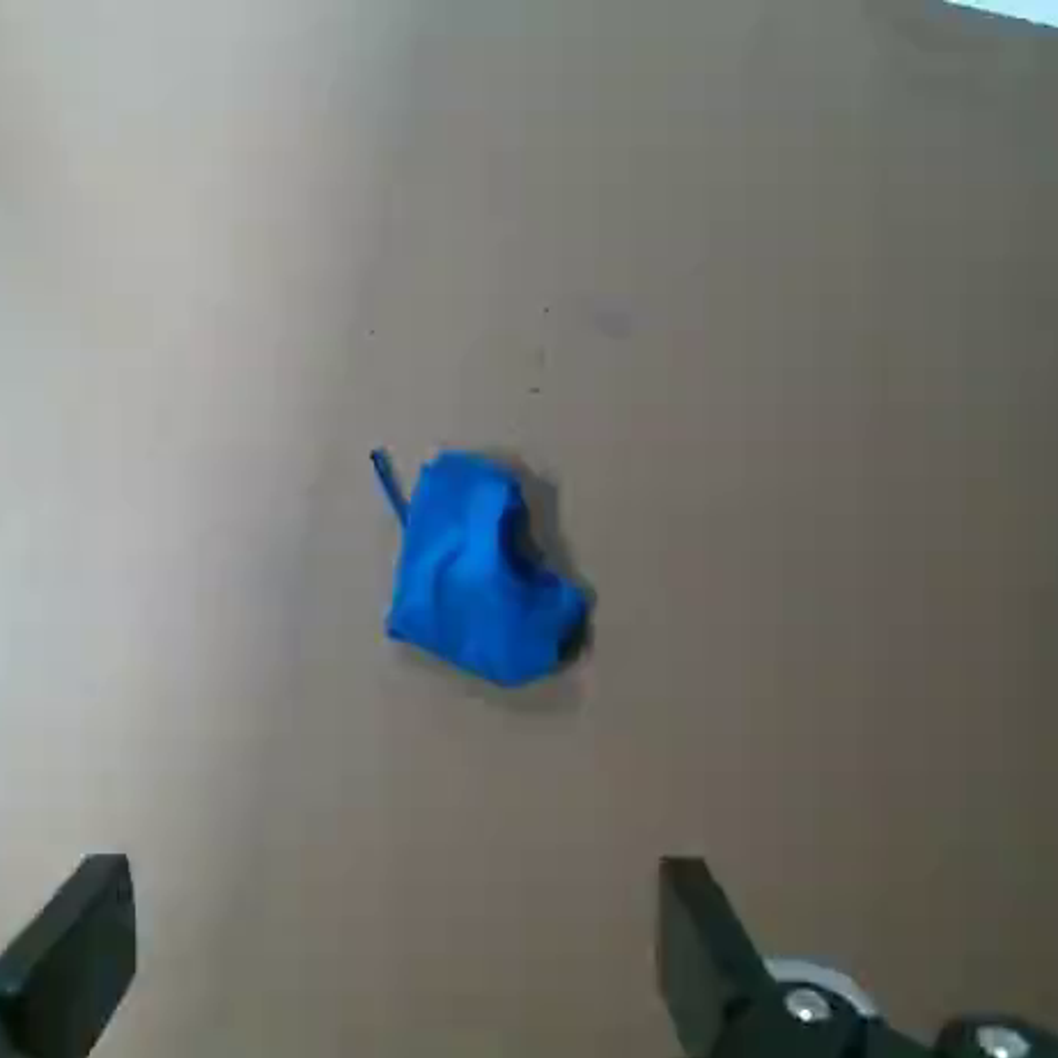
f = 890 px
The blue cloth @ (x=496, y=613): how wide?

137 millimetres.

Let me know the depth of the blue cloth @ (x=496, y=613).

588 millimetres.

